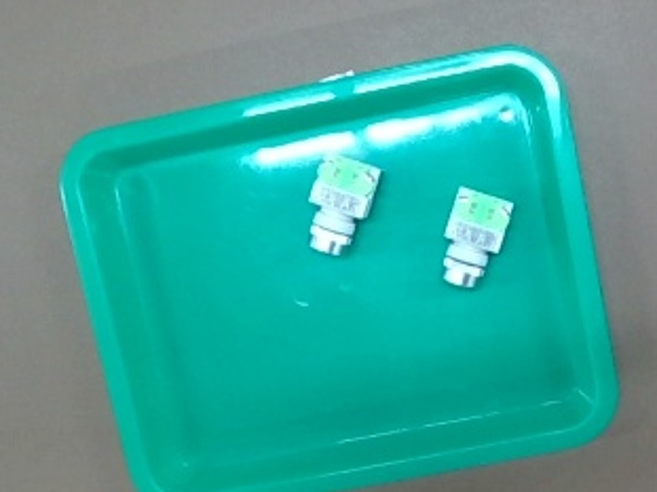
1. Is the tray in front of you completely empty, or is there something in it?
It isn't empty, as a few things are lying in it, though most of its base is bare.
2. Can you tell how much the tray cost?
No, I can't tell its price from what I see.
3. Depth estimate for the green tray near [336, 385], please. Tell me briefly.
Maybe 0.572 metres.
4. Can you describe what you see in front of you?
I see a green rectangular tray sitting at an angle on a plain brownish-grey surface. Inside it are two similar small parts, each with a blocky light-green and white body and a silvery round end. Bright light is reflecting off the tray near its far side.
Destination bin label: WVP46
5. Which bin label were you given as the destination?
The destination bin label is WVP46.
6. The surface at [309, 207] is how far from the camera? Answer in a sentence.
I'd estimate 0.567 metres.
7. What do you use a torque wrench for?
A torque wrench is used to tighten a bolt or nut to a specific torque.
